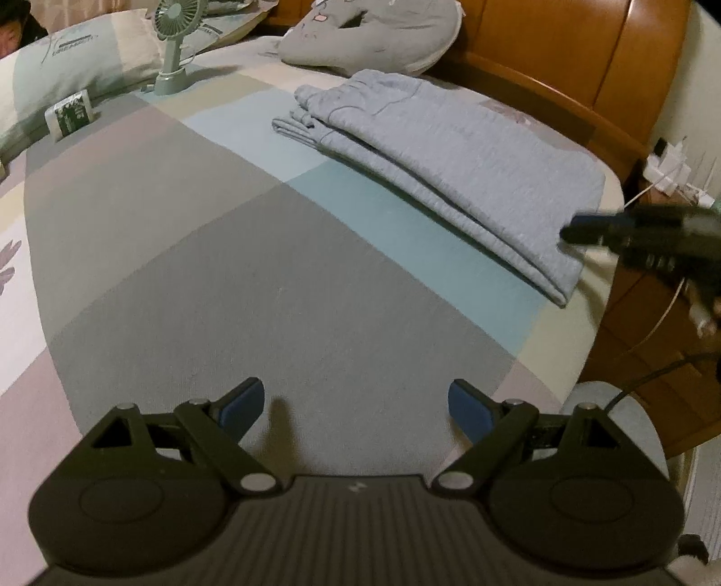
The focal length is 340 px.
The range from the camera to pixel (591, 73) is 36.4 centimeters.
Subtracting the depth of pixel (173, 500) from that of pixel (282, 287) gives 16.7 centimeters.
For pixel (161, 140) versus pixel (140, 337), the deeper object is pixel (161, 140).
From pixel (173, 500) to pixel (281, 252) it is 20.0 centimeters.
In this image, the depth of pixel (281, 252) is roughly 23.4 centimeters.
In the real scene, pixel (310, 260) and pixel (591, 73) are separated by 58.7 centimeters, point to point.
Judging by eye, pixel (310, 260) is 23.3 centimeters from the camera.
